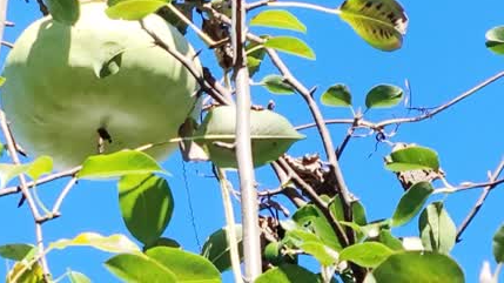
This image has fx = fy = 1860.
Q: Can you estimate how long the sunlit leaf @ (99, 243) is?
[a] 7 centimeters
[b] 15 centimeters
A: [a]
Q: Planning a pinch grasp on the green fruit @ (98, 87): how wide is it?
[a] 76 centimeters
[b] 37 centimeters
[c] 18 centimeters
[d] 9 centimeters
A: [c]
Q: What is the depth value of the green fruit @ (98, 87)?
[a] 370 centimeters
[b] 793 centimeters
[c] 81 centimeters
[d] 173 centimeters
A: [d]
